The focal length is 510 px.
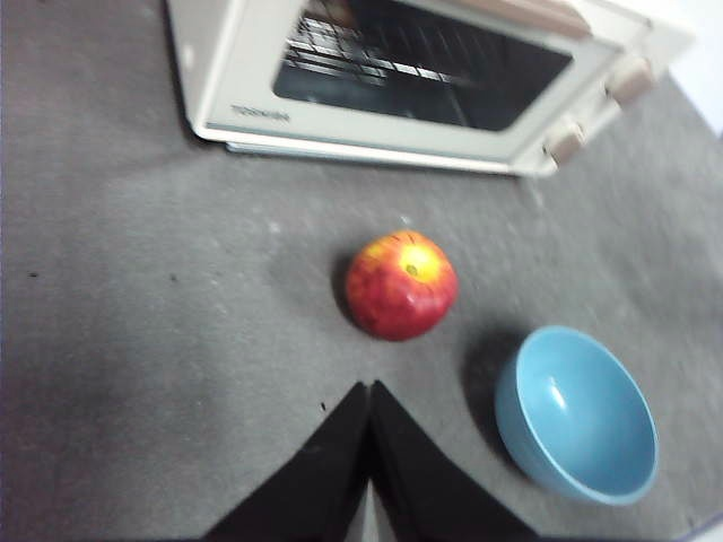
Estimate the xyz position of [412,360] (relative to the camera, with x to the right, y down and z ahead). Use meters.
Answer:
(0.032, 0.066, 0.378)

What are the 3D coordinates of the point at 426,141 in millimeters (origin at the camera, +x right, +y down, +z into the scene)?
(49, -112, 441)

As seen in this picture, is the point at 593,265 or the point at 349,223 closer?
the point at 349,223

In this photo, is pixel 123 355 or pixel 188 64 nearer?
pixel 123 355

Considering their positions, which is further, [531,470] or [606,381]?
[606,381]

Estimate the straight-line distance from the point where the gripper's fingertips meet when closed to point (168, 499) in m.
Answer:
0.194

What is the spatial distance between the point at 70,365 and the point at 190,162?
0.169 m

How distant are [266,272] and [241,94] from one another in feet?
0.393

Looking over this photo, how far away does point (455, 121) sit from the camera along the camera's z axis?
430 mm

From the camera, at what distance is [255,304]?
0.343m

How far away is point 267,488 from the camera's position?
3.09 inches

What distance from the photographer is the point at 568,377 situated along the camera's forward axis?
0.406m

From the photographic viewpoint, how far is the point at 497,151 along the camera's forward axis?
0.485m

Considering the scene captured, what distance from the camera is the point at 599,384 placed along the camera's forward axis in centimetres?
39.6

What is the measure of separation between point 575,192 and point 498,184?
12.5 cm

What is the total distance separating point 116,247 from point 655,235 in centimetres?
61.2

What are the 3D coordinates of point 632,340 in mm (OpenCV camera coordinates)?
(260, 68, 512)

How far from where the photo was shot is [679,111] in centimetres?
94.5

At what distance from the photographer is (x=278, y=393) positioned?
31.7cm

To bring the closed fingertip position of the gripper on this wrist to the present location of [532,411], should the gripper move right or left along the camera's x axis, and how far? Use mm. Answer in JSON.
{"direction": "right", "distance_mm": 125}

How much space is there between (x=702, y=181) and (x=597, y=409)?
0.596 meters

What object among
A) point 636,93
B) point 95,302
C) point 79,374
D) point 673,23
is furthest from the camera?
point 636,93

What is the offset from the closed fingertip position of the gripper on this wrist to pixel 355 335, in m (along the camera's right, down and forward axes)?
(-0.011, 0.016, 0.242)

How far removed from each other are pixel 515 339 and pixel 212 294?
0.254m

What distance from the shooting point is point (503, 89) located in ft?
1.349

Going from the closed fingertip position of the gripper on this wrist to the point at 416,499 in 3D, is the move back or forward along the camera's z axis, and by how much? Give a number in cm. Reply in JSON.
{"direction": "back", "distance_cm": 5.1}

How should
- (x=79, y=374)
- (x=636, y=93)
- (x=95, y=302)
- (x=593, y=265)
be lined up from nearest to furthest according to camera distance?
(x=79, y=374)
(x=95, y=302)
(x=636, y=93)
(x=593, y=265)
